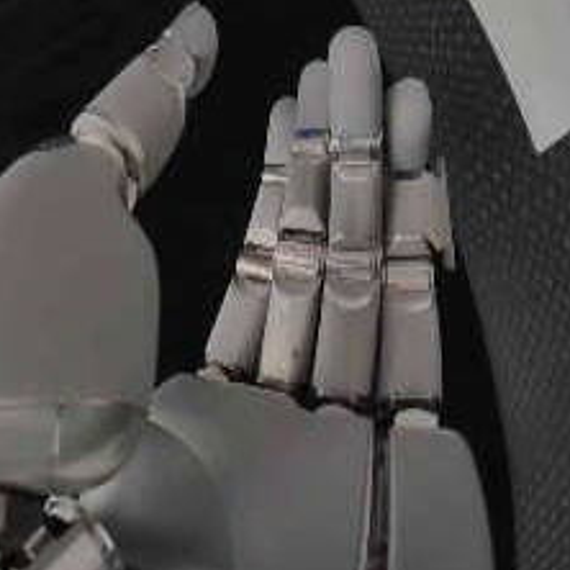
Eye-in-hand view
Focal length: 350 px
1. From where the camera stands, is the spot at pixel (8, 111) or the spot at pixel (489, 175) closer?
Looks like the spot at pixel (489, 175).
2. Let me know the depth of the spot at pixel (486, 232). Measure in mm.
Roughly 234 mm.
3. Is the spot at pixel (463, 204) further away from the camera than the spot at pixel (494, 119)?
Yes.
4. What is the depth value of the spot at pixel (483, 193) (mm)?
Maybe 225 mm.
5. What's the depth of the spot at pixel (476, 114) in this frame (mm)?
Looks like 204 mm.
6. I'd like to know the distance between the spot at pixel (486, 232) and the spot at pixel (489, 175). Measure in mm.
That's roughly 35 mm.
7. What distance is there between the spot at pixel (483, 193) and the spot at pixel (494, 119) (mm)?
Straight line: 47 mm.
